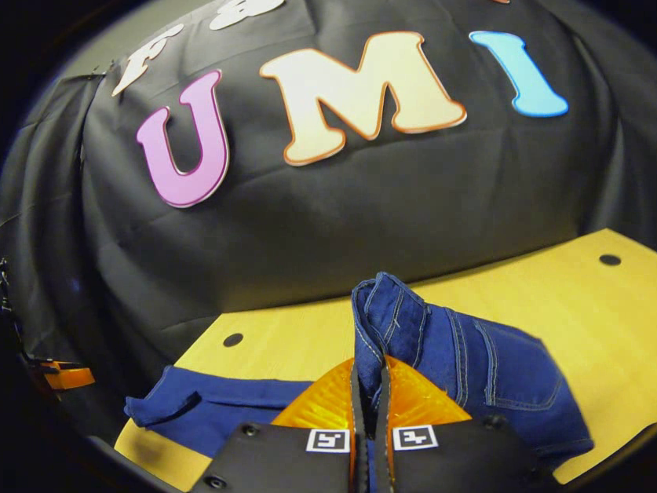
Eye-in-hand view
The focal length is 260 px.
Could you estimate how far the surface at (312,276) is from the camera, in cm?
Around 56.4 centimeters

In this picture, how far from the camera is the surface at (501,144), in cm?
Around 38.3 centimeters

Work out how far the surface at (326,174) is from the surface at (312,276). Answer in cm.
Around 25.5 centimeters

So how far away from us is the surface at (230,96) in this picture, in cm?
Around 43.6 centimeters

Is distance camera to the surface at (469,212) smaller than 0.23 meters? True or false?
False

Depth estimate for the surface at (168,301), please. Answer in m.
Around 0.691 meters

